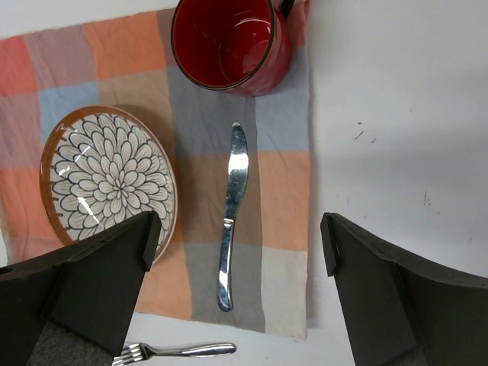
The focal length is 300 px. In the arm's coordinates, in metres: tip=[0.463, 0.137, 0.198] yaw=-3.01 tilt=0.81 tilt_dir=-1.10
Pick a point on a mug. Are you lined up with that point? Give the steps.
Mug: pixel (229, 42)
Spot straight below the gripper: (300, 181)
Error right in the image ≈ -0.075 m
Error up in the image ≈ 0.142 m
Image right, in the arm's axes = (cos(yaw), sin(yaw)) = (cos(-3.01), sin(-3.01)) = (-0.991, -0.131)
Image up, in the arm's axes = (-sin(yaw), cos(yaw)) = (0.131, -0.991)
Move = error right × image right + error up × image up = -0.075 × (-0.991, -0.131) + 0.142 × (0.131, -0.991) = (0.093, -0.131) m
Target = tip + move = (0.463, 0.137) + (0.093, -0.131) = (0.556, 0.006) m
Distance to move = √(0.093² + (-0.131)²) = 0.161 m
Lined up (within 0.02 m)? 0.161 ≥ 0.02, so no
